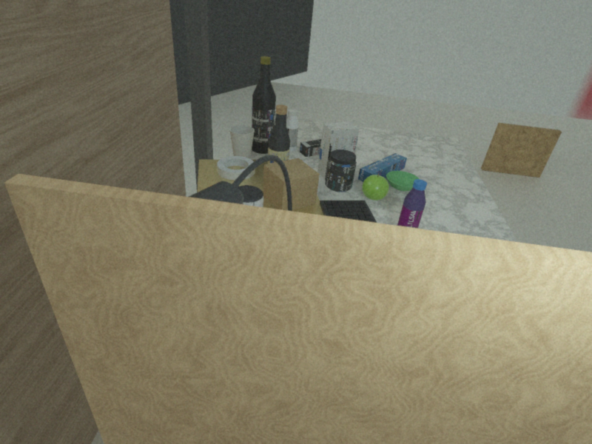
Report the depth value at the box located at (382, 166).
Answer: 1.23 meters
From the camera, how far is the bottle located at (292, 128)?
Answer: 1.32 meters
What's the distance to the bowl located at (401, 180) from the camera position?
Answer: 1.23 meters
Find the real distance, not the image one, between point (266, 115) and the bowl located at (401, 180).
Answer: 0.48 meters
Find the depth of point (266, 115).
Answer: 1.25 meters
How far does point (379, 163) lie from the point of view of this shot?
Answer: 1.25 meters
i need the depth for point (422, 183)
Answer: 0.89 meters
